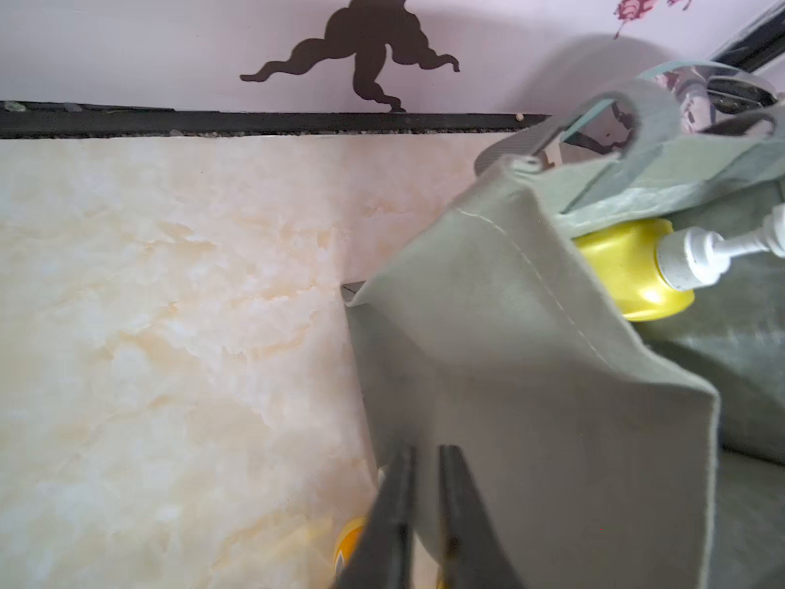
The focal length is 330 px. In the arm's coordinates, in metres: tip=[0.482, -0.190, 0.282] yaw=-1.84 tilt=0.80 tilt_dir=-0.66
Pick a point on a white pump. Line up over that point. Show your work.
White pump: pixel (695, 254)
Spot straight below the gripper: (330, 404)
Offset right in the picture ≈ 0.186 m
Offset up in the picture ≈ 0.091 m
Picture right, in the arm's axes = (cos(yaw), sin(yaw)) = (cos(-1.84), sin(-1.84)) = (-0.266, -0.964)
Picture up, in the arm's axes = (-sin(yaw), cos(yaw)) = (0.964, -0.266)
Move = offset right * picture right + offset up * picture up = 0.186 * (-0.266, -0.964) + 0.091 * (0.964, -0.266) = (0.038, -0.204) m
Goal = tip + move = (0.482, -0.190) + (0.038, -0.204) = (0.520, -0.394) m
Length of the move = sqrt(0.038^2 + (-0.204)^2) = 0.208 m
Lined up before the move (within 0.02 m)? 0.208 >= 0.02, so no
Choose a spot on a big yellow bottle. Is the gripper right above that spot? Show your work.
Big yellow bottle: pixel (649, 262)
Spot straight below the gripper: (330, 404)
Offset right in the picture ≈ 0.178 m
Offset up in the picture ≈ 0.092 m
Picture right, in the arm's axes = (cos(yaw), sin(yaw)) = (cos(-1.84), sin(-1.84)) = (-0.266, -0.964)
Picture up, in the arm's axes = (-sin(yaw), cos(yaw)) = (0.964, -0.266)
Move = offset right * picture right + offset up * picture up = 0.178 * (-0.266, -0.964) + 0.092 * (0.964, -0.266) = (0.041, -0.196) m
Goal = tip + move = (0.482, -0.190) + (0.041, -0.196) = (0.523, -0.386) m
Length of the move = sqrt(0.041^2 + (-0.196)^2) = 0.200 m
Lined up (within 0.02 m)? 0.200 >= 0.02, so no
